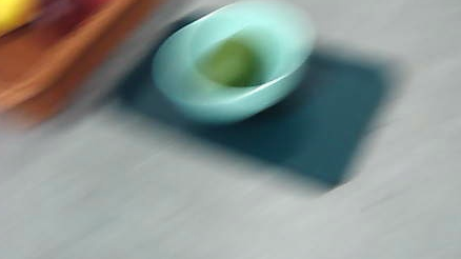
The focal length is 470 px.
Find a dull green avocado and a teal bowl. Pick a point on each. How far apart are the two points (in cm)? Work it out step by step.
Dull green avocado: at (232, 64), depth ≈ 42.8 cm
Teal bowl: at (285, 43), depth ≈ 45.0 cm
Gap across the image ≈ 5.4 cm
Depth gap = 45.0 − 42.8 = 2.2 cm
Straight-line distance = √(gap across the image² + depth gap²) = √(5.4² + 2.2²) = 5.8 cm
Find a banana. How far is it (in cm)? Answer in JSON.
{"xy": [12, 8], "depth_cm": 51.4}
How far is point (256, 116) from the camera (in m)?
0.462
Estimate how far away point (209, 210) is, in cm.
40.9
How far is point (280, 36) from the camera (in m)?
0.453
